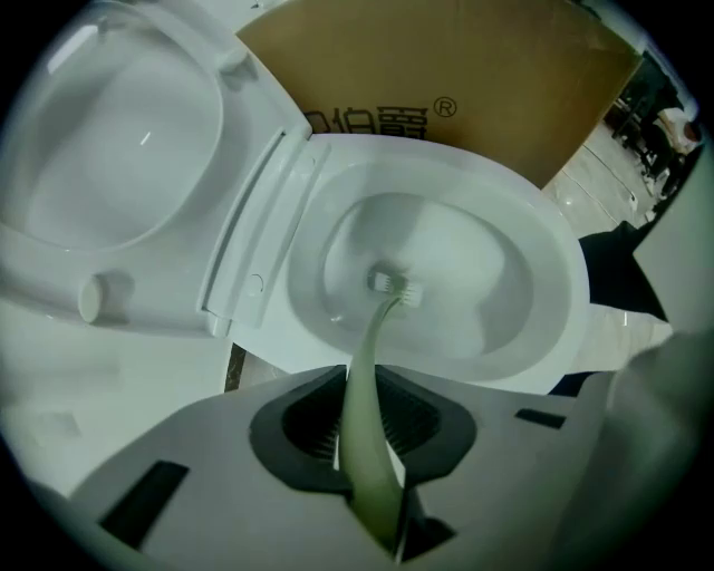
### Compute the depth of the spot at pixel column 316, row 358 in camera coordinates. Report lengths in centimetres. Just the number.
19.3

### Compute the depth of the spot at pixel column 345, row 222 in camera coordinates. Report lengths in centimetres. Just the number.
28.9

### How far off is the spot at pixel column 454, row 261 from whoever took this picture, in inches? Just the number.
11.4

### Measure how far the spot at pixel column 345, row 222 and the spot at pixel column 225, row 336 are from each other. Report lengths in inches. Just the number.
10.8

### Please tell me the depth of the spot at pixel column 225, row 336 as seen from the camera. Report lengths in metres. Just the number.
0.216

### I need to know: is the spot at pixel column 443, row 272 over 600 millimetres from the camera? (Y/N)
N

